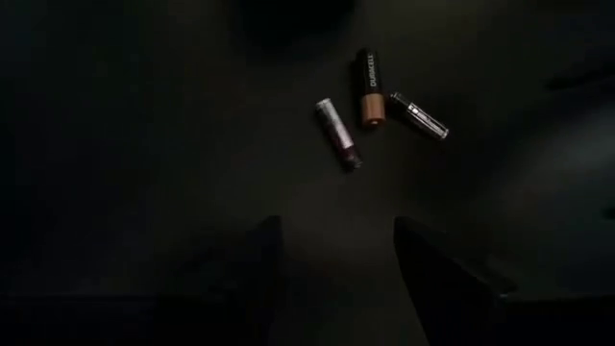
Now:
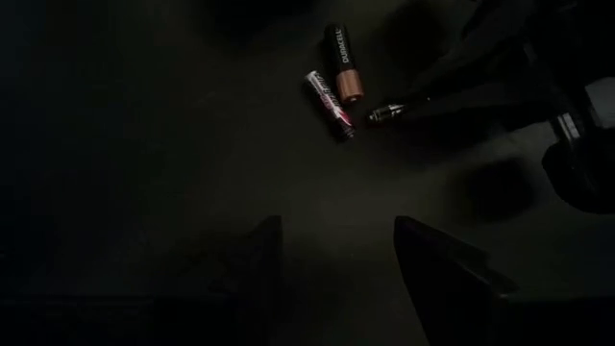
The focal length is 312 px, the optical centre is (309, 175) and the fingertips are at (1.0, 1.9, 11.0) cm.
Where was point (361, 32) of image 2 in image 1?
[391, 59]
